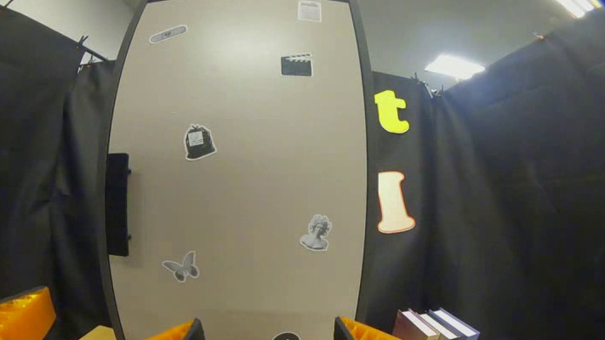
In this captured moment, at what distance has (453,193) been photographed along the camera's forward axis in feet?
3.644

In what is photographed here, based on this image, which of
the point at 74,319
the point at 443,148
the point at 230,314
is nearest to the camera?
the point at 230,314

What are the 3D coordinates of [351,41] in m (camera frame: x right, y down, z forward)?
(0.090, -0.251, 0.414)

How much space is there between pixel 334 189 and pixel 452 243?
0.940 metres

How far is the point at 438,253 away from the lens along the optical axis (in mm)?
1043

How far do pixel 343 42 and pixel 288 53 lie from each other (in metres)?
0.102

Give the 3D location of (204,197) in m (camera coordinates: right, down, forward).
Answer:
(-0.124, 0.039, 0.329)

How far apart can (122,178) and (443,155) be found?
130.7cm

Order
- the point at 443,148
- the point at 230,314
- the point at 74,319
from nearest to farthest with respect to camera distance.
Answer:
the point at 230,314 → the point at 74,319 → the point at 443,148

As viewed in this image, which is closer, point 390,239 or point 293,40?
point 293,40

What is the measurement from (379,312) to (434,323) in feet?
2.078

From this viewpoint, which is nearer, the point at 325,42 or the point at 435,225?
the point at 325,42

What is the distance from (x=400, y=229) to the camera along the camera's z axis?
116.2 centimetres

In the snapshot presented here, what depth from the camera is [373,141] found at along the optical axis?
39.0 cm

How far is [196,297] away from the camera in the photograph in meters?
0.307

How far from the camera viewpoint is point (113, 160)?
0.987 ft

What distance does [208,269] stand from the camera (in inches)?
12.48

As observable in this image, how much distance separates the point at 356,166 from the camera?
38.1 cm

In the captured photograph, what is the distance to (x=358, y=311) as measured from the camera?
352 millimetres

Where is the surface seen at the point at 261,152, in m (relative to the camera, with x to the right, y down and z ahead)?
(-0.053, -0.026, 0.355)

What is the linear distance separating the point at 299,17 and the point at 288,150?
0.894 feet

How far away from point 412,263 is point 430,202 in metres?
0.329
